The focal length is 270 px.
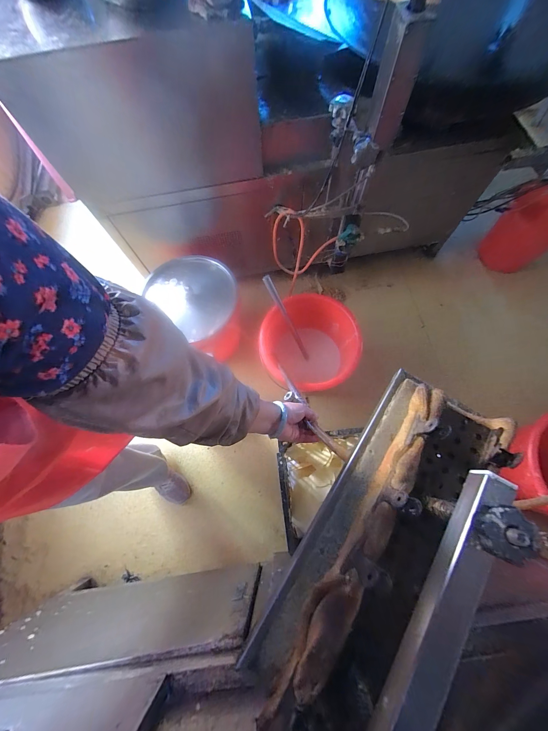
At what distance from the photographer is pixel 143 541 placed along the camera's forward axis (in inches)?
37.41

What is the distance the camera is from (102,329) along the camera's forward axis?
0.178m

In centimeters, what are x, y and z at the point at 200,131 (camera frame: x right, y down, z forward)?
(-17.8, -57.0, 64.9)

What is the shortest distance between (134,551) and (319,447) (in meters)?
0.750

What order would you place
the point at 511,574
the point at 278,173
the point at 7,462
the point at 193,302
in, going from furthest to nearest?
1. the point at 193,302
2. the point at 278,173
3. the point at 511,574
4. the point at 7,462

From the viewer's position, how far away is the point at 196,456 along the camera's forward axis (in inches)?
41.35

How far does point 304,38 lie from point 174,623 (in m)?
1.419

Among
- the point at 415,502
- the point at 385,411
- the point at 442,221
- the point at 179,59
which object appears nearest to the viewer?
the point at 415,502

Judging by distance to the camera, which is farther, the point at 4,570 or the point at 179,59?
the point at 4,570

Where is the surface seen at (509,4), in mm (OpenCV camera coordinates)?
(822, -1256, 929)

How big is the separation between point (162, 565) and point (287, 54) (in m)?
1.602

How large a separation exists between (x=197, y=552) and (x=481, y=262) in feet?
5.520

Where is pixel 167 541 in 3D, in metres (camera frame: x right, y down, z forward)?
(-0.379, 0.626, 0.947)

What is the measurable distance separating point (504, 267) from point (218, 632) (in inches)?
63.52

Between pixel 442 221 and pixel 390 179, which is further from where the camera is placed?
pixel 442 221

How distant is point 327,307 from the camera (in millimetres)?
972

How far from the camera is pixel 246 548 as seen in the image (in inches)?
36.74

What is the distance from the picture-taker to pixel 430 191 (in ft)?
3.193

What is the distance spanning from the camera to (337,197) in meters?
0.808

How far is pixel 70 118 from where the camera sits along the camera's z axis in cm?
60.9

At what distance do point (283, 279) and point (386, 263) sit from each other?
52.6 centimetres

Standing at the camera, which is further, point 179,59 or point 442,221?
point 442,221

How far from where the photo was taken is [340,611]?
0.858ft
